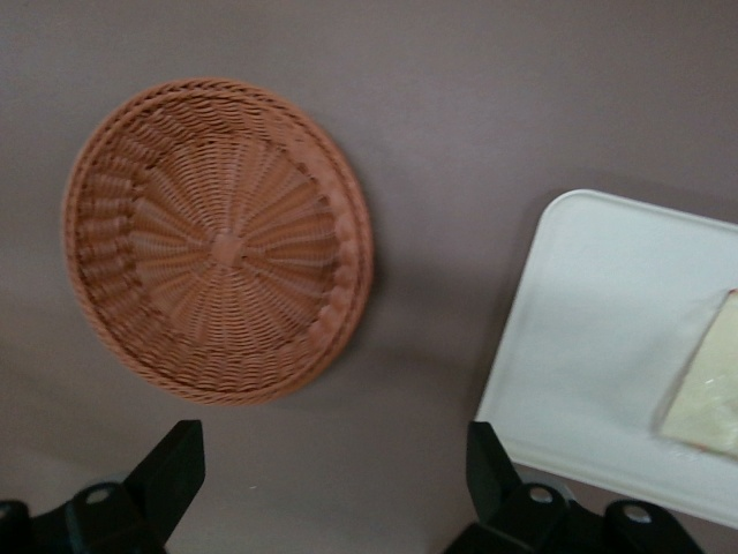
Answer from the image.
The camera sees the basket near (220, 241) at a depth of 44 cm.
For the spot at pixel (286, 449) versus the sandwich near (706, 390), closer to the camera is the sandwich near (706, 390).
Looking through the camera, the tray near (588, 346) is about 41 cm away.
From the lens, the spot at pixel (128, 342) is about 44 cm away.
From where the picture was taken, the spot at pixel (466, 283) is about 42 cm away.
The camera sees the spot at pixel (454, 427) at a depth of 45 cm.
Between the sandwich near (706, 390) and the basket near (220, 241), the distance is 47 cm.
